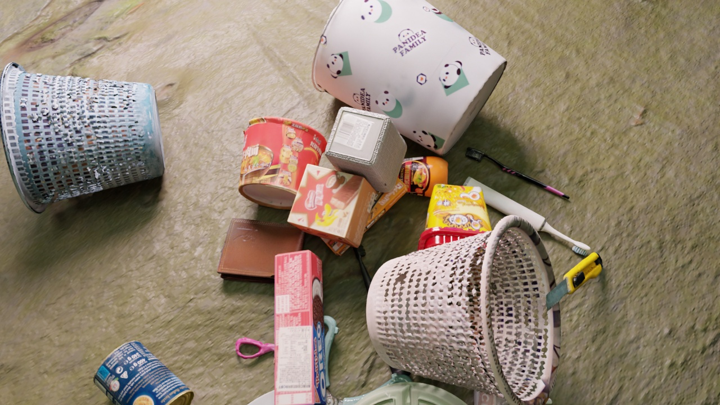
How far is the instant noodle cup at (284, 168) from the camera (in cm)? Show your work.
Edges: (282, 118), (282, 209)
True size ≈ 14.5 cm
Size in the image = 209 - 118 = 91 px
Focal length ≈ 520 px
Depth = focal length × true size / size in the image = 520 × 14.5 / 91 = 82.9 cm
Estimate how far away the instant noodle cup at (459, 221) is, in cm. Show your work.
Edges: (425, 225), (491, 225)
True size ≈ 10.0 cm
Size in the image = 491 - 425 = 66 px
Depth = focal length × true size / size in the image = 520 × 10.0 / 66 = 78.8 cm
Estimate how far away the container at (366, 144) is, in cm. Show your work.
Edges: (328, 138), (402, 161)
True size ≈ 11.5 cm
Size in the image = √((402 - 328)² + (161 - 138)²) = 77 px
Depth = focal length × true size / size in the image = 520 × 11.5 / 77 = 77.7 cm
